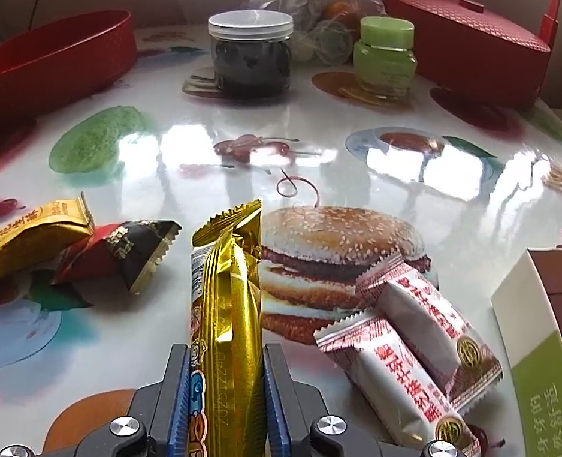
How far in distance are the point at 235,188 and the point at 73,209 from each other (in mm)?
90

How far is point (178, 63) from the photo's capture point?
35.0cm

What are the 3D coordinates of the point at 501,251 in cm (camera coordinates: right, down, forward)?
(12.7, 1.0, 18.3)

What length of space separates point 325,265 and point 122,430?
0.120 m

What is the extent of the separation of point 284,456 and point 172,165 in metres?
0.189

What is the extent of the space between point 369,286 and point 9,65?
502mm

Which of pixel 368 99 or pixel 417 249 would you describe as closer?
pixel 417 249

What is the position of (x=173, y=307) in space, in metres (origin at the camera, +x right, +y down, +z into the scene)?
(-0.046, 0.034, 0.151)

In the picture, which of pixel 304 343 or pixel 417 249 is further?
pixel 417 249

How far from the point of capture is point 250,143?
23.9cm

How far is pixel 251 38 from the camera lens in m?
0.262

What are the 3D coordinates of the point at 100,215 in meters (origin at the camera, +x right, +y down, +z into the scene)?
(-0.101, -0.009, 0.190)

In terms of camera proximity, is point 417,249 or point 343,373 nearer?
point 343,373

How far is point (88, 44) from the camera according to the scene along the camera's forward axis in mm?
275

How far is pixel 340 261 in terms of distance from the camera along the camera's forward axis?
173 mm

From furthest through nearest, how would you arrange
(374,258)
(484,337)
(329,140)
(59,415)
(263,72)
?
1. (263,72)
2. (329,140)
3. (374,258)
4. (484,337)
5. (59,415)

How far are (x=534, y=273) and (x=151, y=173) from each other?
211 millimetres

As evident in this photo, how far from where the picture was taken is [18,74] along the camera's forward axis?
9.59 inches

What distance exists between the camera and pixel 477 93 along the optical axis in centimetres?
32.8

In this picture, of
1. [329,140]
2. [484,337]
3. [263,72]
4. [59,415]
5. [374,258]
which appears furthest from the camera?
[263,72]

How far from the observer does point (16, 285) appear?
0.153 metres

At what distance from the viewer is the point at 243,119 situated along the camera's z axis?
0.857 feet

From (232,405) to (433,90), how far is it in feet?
1.114
